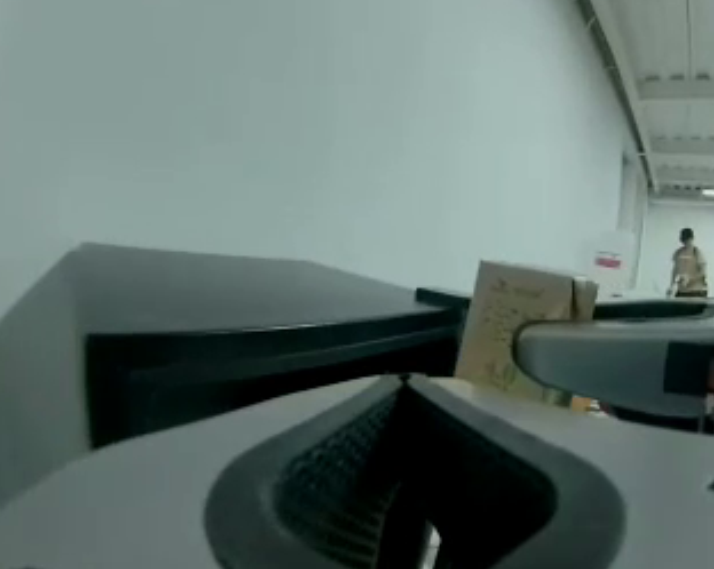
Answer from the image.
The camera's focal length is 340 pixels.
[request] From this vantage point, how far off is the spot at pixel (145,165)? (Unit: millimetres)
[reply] 437 millimetres
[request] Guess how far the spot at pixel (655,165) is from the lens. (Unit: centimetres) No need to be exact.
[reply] 342 centimetres
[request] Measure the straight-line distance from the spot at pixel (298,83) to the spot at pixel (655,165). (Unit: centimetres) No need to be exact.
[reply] 509 centimetres
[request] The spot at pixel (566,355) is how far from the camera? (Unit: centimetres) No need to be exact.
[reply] 13 centimetres
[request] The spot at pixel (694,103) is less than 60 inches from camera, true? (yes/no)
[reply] No
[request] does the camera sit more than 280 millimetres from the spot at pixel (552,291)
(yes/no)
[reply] No
